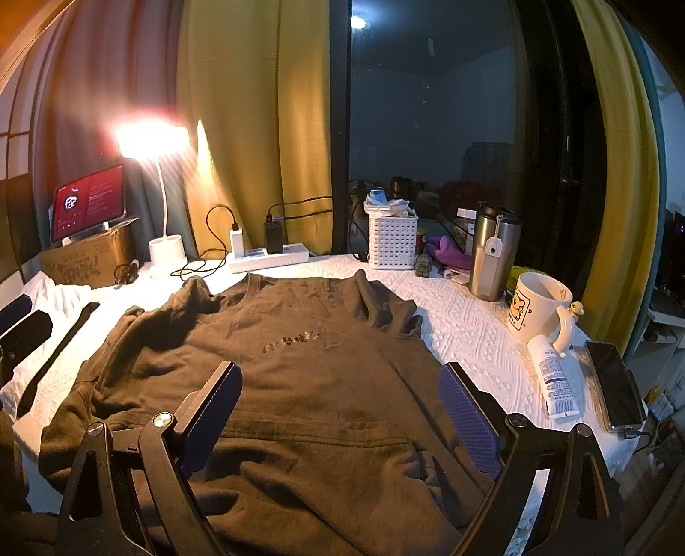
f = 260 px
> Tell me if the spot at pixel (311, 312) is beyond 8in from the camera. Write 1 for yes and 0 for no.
1
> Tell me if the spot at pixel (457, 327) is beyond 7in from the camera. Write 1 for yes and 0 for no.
1
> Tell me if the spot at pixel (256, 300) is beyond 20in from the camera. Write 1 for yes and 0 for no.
0
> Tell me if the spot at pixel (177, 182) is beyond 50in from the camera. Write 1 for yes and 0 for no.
0
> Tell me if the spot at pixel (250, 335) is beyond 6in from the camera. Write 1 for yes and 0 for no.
1
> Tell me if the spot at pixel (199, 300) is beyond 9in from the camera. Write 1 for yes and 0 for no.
1
